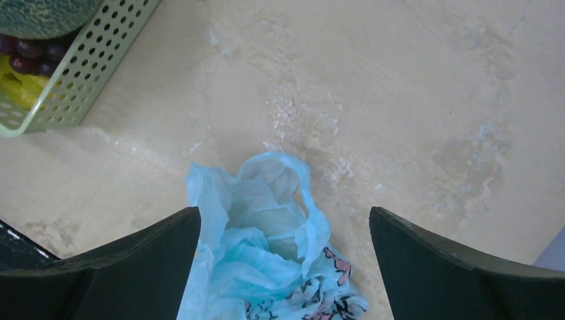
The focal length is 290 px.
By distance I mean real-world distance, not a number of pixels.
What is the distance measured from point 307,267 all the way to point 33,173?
373 mm

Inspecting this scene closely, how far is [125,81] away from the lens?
14.00 inches

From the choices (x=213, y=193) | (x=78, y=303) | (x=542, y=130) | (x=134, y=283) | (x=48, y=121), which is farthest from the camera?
(x=542, y=130)

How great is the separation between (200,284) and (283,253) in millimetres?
120

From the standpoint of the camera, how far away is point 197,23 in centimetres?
34.4

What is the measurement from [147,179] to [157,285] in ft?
0.993

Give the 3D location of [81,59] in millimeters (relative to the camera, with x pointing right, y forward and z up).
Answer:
(-207, 288, 105)

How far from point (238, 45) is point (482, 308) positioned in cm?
34.7

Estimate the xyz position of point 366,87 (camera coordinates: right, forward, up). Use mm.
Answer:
(94, 345, 91)

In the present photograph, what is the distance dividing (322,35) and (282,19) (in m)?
0.051

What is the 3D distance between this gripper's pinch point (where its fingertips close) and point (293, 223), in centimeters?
19.8

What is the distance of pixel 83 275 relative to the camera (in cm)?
6.4

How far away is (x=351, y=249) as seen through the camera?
368 mm

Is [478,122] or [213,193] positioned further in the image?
[478,122]

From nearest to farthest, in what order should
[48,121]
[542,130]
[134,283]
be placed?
1. [134,283]
2. [48,121]
3. [542,130]

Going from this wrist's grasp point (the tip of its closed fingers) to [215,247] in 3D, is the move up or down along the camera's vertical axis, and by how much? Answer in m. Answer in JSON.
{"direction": "down", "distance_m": 0.052}

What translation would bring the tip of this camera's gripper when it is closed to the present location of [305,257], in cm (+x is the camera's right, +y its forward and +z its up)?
(2.0, 15.5, -7.1)

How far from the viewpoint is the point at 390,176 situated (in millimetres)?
356

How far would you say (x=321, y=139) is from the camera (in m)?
0.354

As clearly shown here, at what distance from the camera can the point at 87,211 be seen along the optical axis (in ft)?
1.239

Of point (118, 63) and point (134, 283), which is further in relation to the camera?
point (118, 63)

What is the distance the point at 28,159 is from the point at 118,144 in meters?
0.123

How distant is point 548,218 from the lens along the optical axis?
0.353 m

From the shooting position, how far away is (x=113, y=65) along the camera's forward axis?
34.1cm

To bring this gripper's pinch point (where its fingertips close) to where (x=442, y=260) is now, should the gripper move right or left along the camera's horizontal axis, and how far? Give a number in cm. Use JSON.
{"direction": "right", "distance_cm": 4.5}

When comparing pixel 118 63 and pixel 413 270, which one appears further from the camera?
pixel 118 63

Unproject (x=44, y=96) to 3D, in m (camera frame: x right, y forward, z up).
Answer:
(-0.236, 0.278, 0.066)
